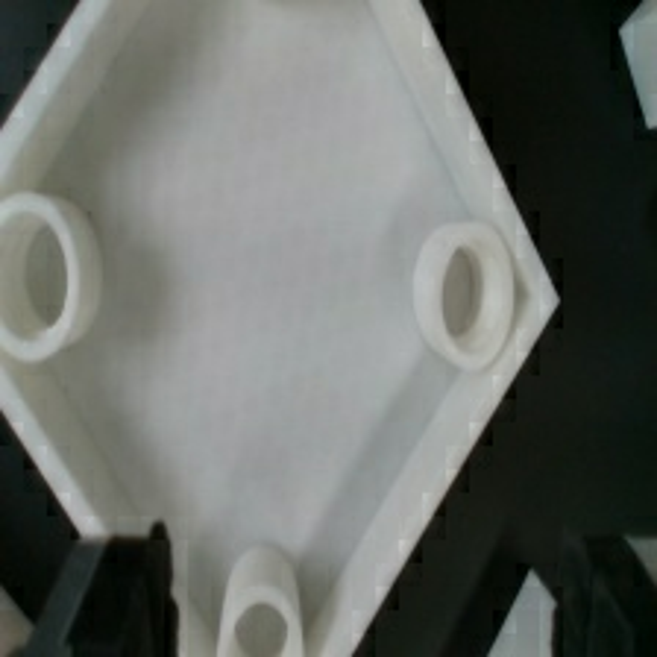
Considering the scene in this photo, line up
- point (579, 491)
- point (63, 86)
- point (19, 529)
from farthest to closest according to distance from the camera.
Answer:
point (579, 491) → point (19, 529) → point (63, 86)

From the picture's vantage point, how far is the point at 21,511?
184mm

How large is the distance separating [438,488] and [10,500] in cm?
16.8

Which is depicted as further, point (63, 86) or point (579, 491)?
point (579, 491)

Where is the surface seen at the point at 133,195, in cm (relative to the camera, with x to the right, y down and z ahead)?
(-7.9, -2.9, 18.4)

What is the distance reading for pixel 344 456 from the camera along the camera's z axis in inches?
7.94

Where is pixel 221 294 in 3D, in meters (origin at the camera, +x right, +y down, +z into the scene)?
(-0.046, -0.007, 0.191)

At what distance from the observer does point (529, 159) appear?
8.13 inches

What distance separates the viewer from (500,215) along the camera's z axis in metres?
0.180

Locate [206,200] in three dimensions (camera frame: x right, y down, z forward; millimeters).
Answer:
(-51, -28, 188)

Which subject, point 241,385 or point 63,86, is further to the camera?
point 241,385

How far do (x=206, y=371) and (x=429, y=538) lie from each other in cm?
10.7

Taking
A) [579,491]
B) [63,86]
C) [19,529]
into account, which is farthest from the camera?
[579,491]

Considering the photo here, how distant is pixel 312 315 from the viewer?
19.6 cm

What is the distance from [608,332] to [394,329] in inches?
4.07

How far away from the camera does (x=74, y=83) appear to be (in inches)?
6.51

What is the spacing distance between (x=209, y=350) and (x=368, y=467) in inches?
2.90

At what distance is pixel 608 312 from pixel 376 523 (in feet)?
0.400

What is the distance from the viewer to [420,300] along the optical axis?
0.625 ft

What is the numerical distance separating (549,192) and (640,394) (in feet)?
0.241

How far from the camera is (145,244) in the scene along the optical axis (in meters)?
0.186

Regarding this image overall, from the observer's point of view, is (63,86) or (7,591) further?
(7,591)

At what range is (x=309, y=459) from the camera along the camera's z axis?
20.0 centimetres
